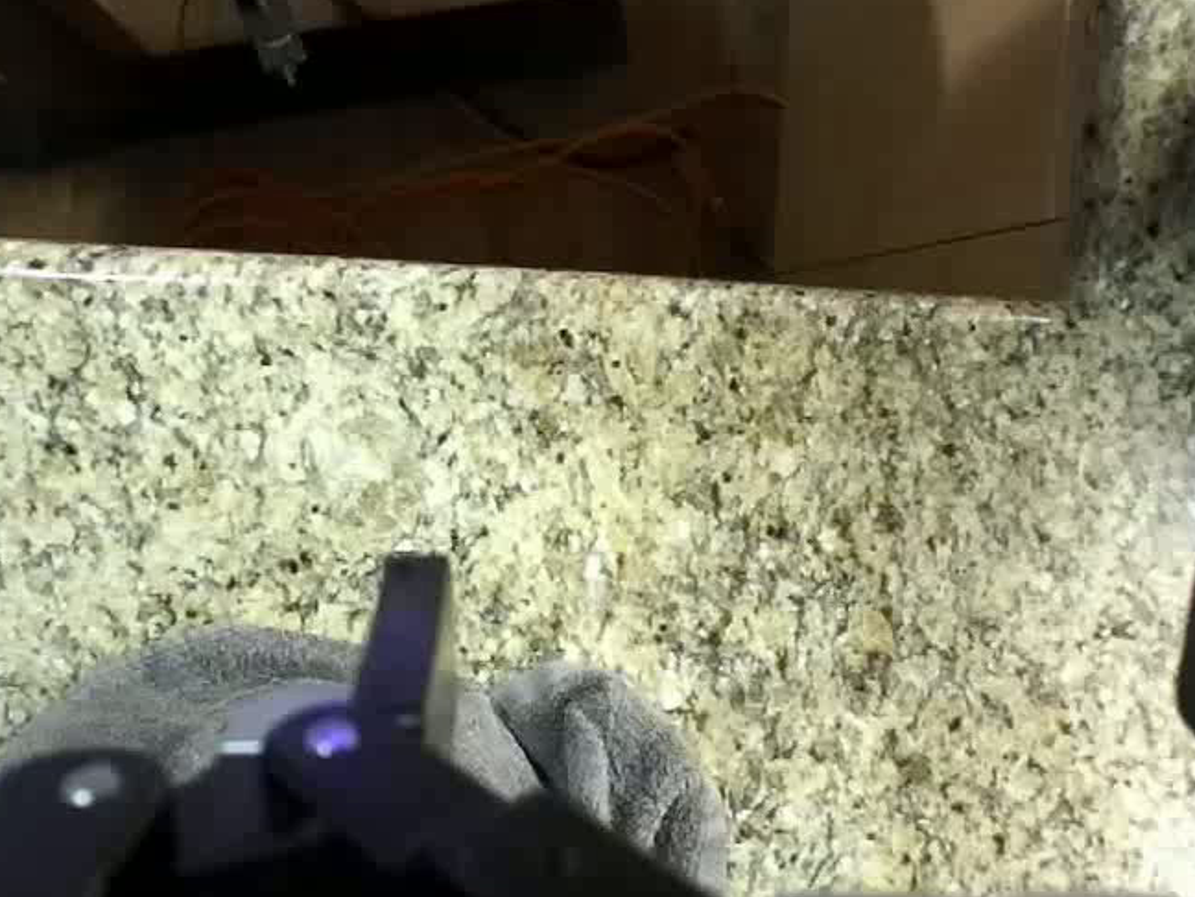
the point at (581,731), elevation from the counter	3.6 cm
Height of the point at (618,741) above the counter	3.3 cm
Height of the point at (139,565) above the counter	0.0 cm
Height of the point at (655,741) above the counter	2.9 cm
